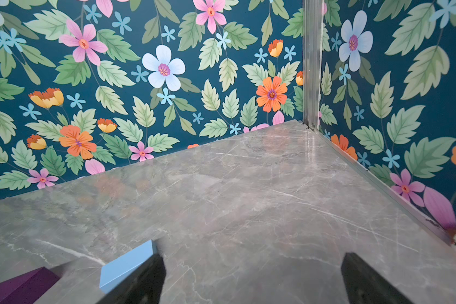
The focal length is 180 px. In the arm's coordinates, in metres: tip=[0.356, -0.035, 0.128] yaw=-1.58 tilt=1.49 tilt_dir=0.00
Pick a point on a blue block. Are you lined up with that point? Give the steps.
Blue block: at (123, 266)
Going straight down, the gripper lands: below the image
Offset right in the image: about -0.175 m
Offset up in the image: about 0.076 m
Image right, in the arm's axes = (cos(yaw), sin(yaw)) = (cos(-1.58), sin(-1.58)) = (-0.009, -1.000)
Image up, in the arm's axes = (-sin(yaw), cos(yaw)) = (1.000, -0.009)
Move = offset right * image right + offset up * image up = -0.175 * (-0.009, -1.000) + 0.076 * (1.000, -0.009) = (0.078, 0.174) m
New position = tip + move = (0.356, -0.035) + (0.078, 0.174) = (0.434, 0.139) m
Distance to move = sqrt(0.078^2 + 0.174^2) = 0.191 m
Lined up (within 0.02 m)? 0.191 >= 0.02, so no
